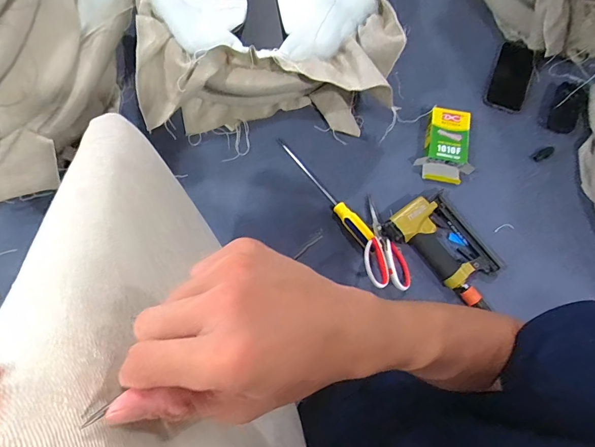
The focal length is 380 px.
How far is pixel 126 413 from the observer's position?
6.45 inches

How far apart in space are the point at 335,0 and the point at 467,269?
520mm

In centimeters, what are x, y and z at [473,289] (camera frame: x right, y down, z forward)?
(31.1, 11.6, 67.9)

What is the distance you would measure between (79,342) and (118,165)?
8.53 inches

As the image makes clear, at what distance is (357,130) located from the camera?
756 mm

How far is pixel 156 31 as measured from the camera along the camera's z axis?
24.81 inches

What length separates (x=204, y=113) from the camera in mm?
771

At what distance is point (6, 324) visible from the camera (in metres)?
0.193

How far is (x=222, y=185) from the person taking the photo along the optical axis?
75.1 centimetres

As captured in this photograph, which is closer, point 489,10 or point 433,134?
point 433,134

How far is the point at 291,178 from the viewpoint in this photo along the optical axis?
29.74 inches

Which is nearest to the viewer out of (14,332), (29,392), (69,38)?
(29,392)

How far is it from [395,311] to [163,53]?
59.5 centimetres

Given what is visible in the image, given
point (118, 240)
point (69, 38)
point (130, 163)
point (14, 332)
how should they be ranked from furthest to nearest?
point (69, 38), point (130, 163), point (118, 240), point (14, 332)

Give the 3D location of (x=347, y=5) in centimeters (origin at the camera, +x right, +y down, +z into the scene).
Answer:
(8.3, -36.3, 64.0)

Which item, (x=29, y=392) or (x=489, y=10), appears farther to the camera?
(x=489, y=10)

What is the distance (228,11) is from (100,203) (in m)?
0.490

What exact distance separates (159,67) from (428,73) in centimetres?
58.3

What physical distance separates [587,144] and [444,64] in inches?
13.12

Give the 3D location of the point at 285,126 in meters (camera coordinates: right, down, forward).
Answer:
(-0.025, -0.199, 0.790)

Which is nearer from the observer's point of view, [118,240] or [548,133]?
[118,240]

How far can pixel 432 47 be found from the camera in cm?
87.1

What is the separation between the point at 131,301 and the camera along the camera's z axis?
0.766ft
